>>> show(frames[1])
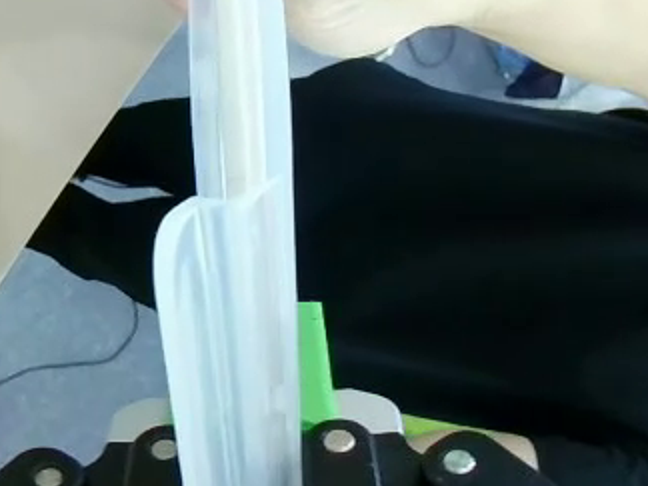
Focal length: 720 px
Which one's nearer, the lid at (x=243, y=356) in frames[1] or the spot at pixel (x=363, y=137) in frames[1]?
the lid at (x=243, y=356) in frames[1]
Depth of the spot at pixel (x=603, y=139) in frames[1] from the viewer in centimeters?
53.0cm
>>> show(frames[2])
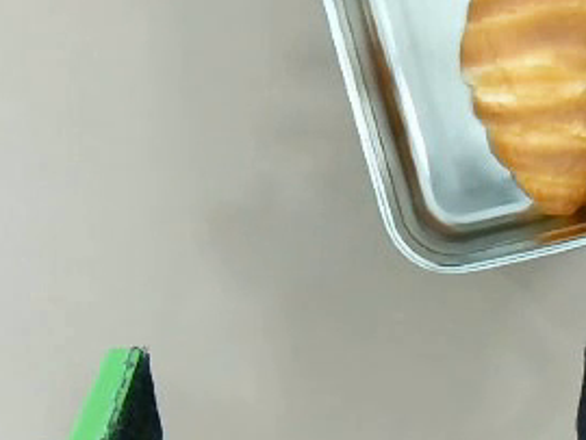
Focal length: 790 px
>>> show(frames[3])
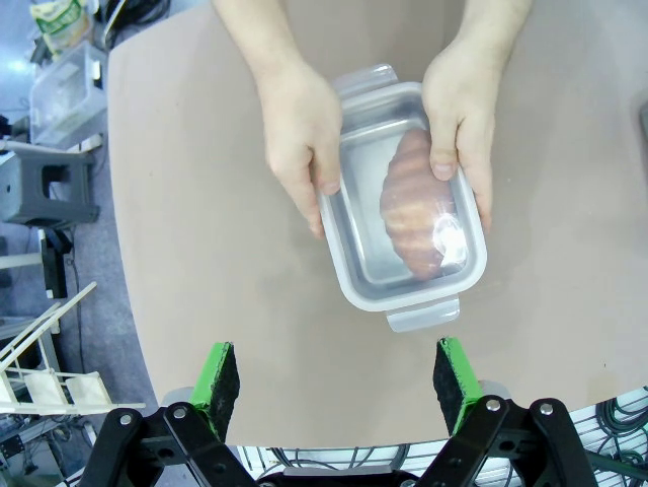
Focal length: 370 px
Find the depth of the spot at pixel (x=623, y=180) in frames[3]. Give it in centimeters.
30.8cm
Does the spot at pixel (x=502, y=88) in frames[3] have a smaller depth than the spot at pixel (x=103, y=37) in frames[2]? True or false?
true
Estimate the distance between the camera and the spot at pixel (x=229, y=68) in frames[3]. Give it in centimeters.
40.1cm
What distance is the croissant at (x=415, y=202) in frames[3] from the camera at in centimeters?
32.2cm
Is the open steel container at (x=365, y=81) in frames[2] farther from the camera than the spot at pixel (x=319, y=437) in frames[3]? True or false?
false
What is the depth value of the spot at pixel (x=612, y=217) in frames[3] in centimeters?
31.6cm
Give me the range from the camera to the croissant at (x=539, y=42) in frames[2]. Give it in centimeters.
31.2cm
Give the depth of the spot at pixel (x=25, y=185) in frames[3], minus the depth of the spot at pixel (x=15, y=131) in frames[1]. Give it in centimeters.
63.6cm
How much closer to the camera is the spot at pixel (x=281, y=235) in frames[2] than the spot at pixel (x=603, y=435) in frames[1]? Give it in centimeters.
7.6cm
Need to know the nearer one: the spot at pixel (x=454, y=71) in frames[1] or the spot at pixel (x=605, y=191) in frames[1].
the spot at pixel (x=605, y=191) in frames[1]
